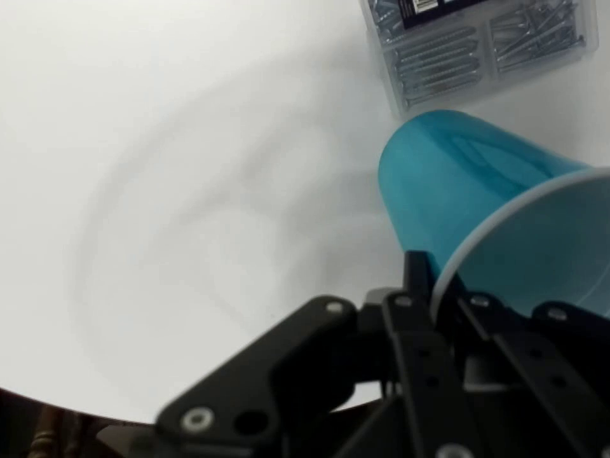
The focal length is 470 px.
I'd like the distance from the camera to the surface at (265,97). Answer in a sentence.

The estimated depth of the surface at (265,97) from the camera is 10.9 inches.

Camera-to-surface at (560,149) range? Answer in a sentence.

Along the camera's viewing axis, the surface at (560,149) is 11.7 inches out.

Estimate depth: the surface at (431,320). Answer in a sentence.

The distance between the camera and the surface at (431,320) comes out to 4.6 inches.

